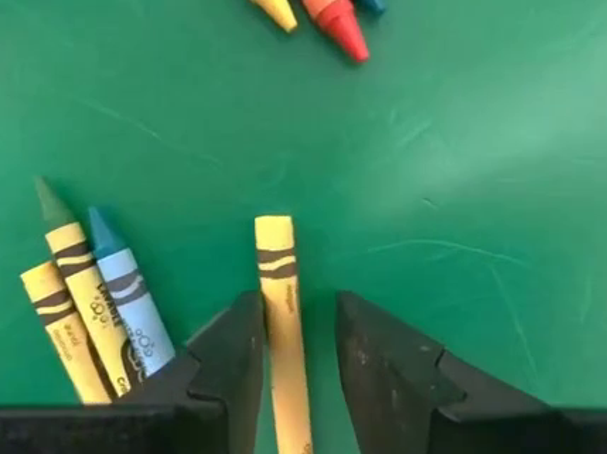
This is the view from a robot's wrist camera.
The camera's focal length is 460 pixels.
From fingertips to the yellow crayon at pixel 275,241, what's the distance, in inches? Answer in a sentence.
The straight-line distance between the gripper tips and the yellow crayon at pixel 275,241 is 0.7 inches.
How much do the fingers need to go left or right to get in line with the blue crayon at pixel 120,273, in inches? Answer in a sentence.
The TCP must translate sideways to align with the blue crayon at pixel 120,273, by 1.7 inches to the left.
Depth estimate for the blue crayon at pixel 120,273, please. Use inches. Answer in a sentence.
Looking through the camera, the blue crayon at pixel 120,273 is about 4.3 inches away.
